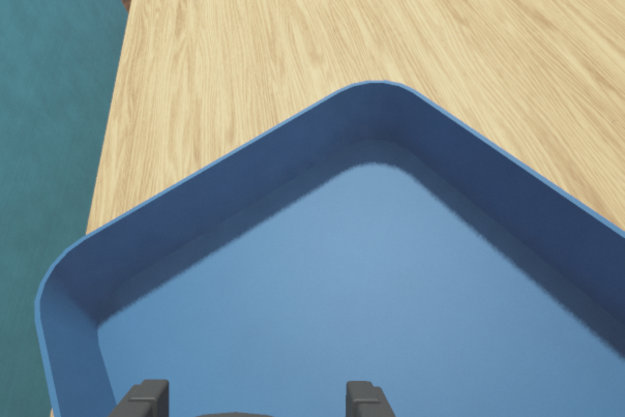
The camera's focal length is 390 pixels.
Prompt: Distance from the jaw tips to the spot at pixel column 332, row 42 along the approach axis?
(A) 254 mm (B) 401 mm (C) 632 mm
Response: (A)

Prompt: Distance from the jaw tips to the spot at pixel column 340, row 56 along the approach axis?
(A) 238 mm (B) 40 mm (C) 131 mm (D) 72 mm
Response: (A)

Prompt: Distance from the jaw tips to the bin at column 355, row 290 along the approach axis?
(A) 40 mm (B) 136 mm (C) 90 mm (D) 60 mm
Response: (C)

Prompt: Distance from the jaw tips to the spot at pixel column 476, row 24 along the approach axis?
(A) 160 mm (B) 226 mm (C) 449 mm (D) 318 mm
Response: (B)

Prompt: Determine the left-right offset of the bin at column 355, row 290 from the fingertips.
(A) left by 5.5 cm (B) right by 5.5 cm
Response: (B)

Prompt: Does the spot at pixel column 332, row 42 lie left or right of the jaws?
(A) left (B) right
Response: (B)

